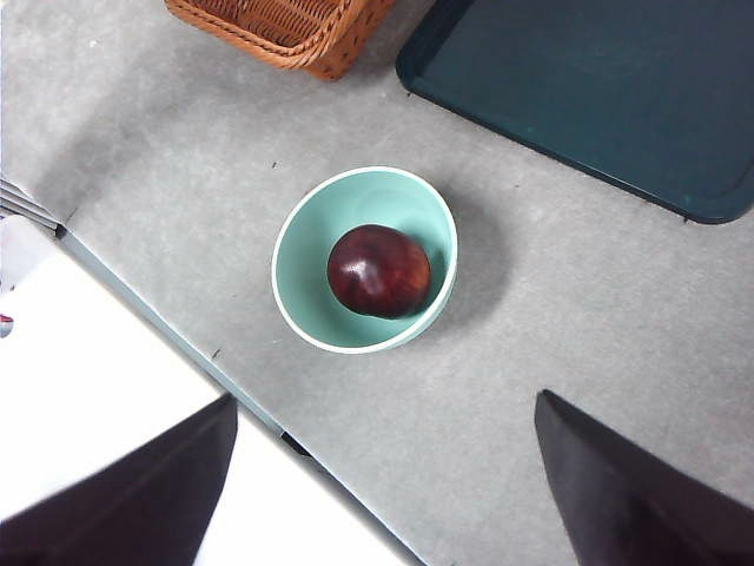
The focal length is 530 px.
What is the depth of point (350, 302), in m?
0.326
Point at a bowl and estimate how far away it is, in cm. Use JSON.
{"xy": [312, 236], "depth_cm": 35.7}
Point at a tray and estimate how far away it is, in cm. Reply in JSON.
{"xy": [589, 96], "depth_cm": 35.9}
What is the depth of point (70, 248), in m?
0.495
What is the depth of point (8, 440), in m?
0.440
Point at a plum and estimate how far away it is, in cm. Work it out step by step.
Location: (377, 271)
Edges: (327, 263), (430, 279)
Apparent size = sqrt((430 - 327)**2 + (279 - 263)**2) = 104 px
Real size ~ 6.5 cm
Distance from the camera = focal length * real size / apparent size = 530 * 6.5 / 104 = 33.1 cm
